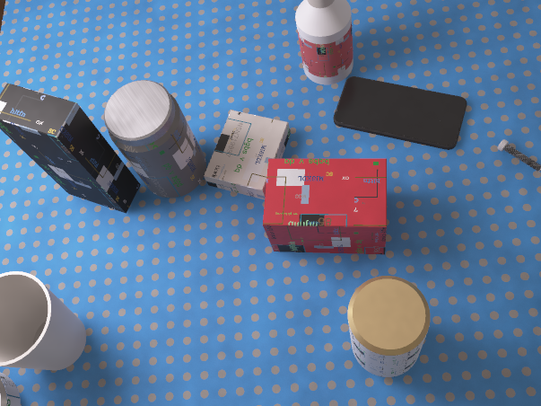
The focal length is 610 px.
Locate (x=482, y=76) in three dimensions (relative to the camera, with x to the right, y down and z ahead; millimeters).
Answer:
(245, -146, 716)

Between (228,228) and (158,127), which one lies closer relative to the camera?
(158,127)

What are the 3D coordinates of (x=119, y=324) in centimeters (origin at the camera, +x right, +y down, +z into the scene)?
(-16.2, 13.1, 65.8)

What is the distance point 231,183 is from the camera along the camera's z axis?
26.82 inches

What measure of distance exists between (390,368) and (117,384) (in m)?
0.281

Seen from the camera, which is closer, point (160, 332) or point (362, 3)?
point (160, 332)

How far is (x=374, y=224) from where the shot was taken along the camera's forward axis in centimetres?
57.9

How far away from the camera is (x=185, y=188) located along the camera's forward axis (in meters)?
0.692

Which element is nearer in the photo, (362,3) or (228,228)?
(228,228)

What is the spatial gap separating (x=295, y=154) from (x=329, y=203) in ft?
0.437

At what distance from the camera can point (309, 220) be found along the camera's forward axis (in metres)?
0.590

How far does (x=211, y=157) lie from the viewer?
2.283ft

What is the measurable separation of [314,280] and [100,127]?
0.338 meters

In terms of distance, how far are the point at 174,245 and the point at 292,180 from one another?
0.543 feet

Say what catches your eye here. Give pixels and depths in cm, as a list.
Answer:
- bottle [325, 35]: 66.1 cm
- cup [19, 323]: 63.8 cm
- bolt [519, 155]: 66.0 cm
- phone [401, 112]: 70.3 cm

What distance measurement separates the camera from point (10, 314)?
0.623 metres

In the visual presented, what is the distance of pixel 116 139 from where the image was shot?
607mm

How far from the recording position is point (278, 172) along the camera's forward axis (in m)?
0.616
